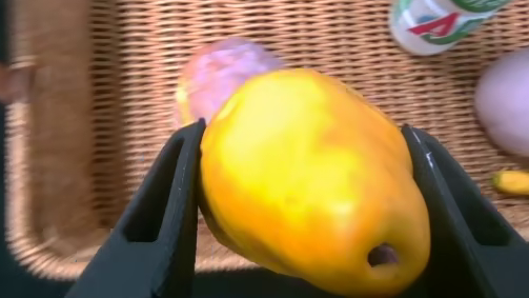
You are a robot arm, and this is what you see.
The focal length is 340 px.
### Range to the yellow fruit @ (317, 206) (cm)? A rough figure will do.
About 7 cm

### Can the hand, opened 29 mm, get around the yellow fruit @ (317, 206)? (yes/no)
No

